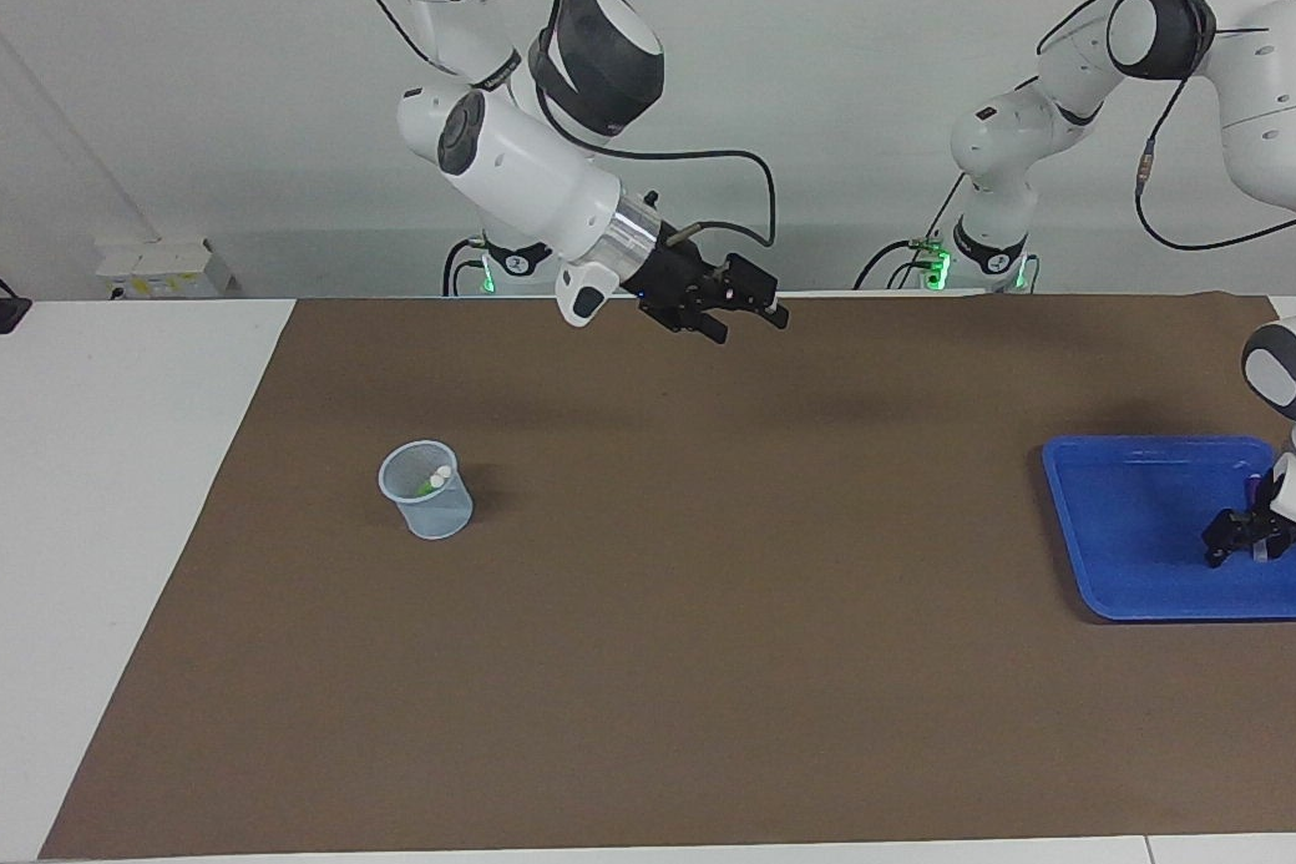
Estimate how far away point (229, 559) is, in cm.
95.0
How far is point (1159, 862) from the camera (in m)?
0.776
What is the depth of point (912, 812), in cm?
80.0
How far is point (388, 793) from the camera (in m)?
0.803
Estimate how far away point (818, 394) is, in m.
1.129
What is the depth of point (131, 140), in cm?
164.6
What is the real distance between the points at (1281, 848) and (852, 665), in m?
0.470
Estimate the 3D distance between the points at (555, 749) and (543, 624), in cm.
14.8
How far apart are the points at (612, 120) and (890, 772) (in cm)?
70.7
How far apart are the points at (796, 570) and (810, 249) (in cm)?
122.1
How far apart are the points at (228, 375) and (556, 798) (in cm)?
80.6
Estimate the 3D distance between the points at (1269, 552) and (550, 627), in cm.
90.5
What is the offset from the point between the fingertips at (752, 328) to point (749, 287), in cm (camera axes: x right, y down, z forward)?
-0.1, -2.4, -10.0
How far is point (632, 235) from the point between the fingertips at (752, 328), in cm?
19.8
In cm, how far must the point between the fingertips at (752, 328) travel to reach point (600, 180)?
24.0
